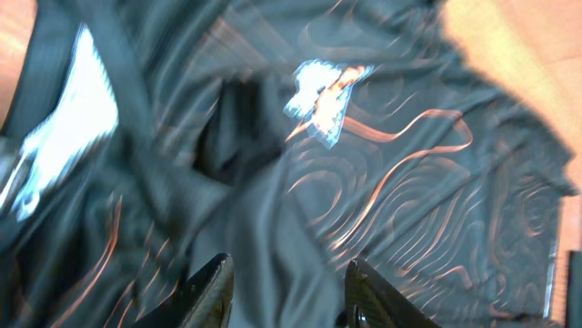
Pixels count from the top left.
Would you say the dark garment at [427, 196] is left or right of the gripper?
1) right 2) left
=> 1
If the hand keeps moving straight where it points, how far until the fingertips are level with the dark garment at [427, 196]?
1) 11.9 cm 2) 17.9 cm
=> 2
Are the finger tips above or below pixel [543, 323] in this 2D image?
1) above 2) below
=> 1
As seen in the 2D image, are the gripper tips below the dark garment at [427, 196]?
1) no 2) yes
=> 2
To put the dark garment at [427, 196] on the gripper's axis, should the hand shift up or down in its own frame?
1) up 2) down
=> 2
